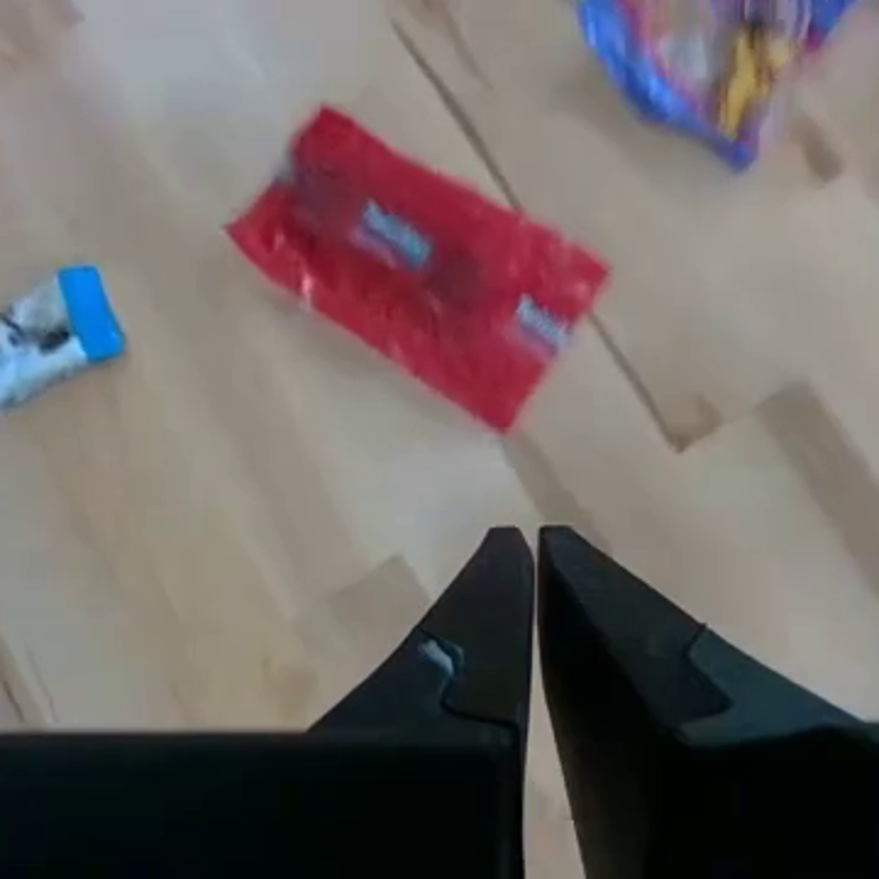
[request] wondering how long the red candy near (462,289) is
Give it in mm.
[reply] 108 millimeters.
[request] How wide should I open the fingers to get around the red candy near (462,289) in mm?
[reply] 56 millimeters.
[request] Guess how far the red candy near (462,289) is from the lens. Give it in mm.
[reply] 244 millimeters.
